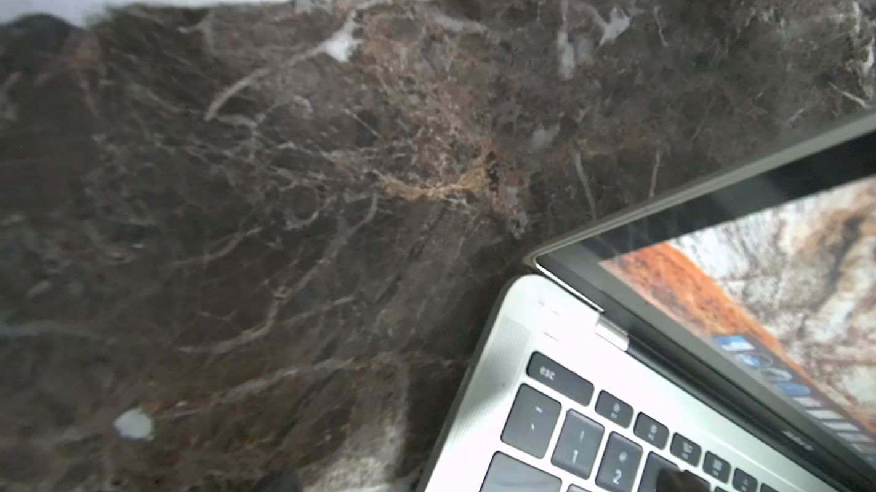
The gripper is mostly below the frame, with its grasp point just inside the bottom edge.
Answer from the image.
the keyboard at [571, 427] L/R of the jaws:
right
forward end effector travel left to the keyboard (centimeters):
2.8
